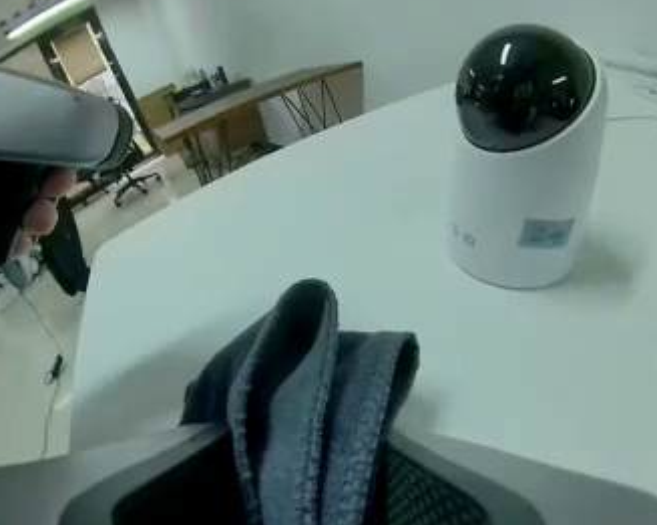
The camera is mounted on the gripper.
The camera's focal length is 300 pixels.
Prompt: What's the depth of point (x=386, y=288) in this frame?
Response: 161 millimeters.

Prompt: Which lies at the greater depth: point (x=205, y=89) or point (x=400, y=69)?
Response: Point (x=205, y=89).

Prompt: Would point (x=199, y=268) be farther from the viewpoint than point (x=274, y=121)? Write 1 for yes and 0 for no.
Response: 0

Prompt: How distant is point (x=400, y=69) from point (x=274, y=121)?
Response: 1404 millimeters.

